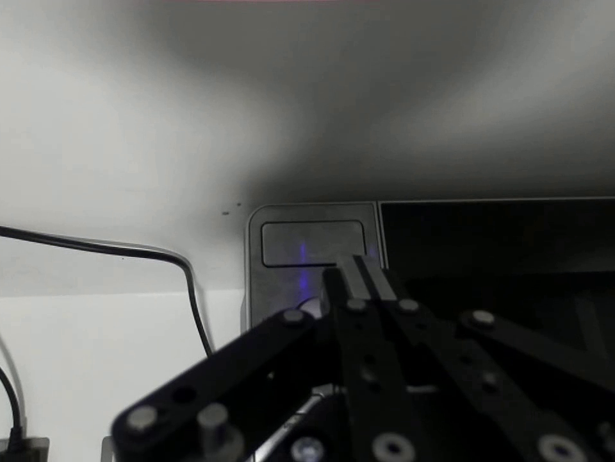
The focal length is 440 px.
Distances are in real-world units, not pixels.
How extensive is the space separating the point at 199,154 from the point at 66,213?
0.126 meters

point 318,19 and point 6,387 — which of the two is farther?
point 6,387

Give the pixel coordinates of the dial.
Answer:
(309, 307)

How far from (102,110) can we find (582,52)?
198 mm

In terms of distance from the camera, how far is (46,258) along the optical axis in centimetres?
38.3

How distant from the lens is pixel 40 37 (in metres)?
0.145

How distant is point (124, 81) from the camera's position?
171 millimetres

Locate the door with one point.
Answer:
[541,249]

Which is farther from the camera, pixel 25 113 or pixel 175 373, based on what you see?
pixel 175 373

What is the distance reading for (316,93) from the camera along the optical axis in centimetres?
18.9

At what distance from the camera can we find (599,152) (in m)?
0.265

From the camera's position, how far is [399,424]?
0.078m

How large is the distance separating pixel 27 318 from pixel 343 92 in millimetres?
515

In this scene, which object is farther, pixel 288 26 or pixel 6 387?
pixel 6 387

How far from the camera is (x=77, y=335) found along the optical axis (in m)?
0.517

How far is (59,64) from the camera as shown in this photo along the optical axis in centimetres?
15.8

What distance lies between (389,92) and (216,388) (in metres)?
0.149

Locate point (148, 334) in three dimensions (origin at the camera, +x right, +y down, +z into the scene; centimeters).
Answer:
(-19.6, 12.8, 52.7)

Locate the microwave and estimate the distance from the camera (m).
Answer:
[443,238], 0.271 m

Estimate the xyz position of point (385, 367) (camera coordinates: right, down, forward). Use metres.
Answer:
(0.016, 0.029, 0.094)
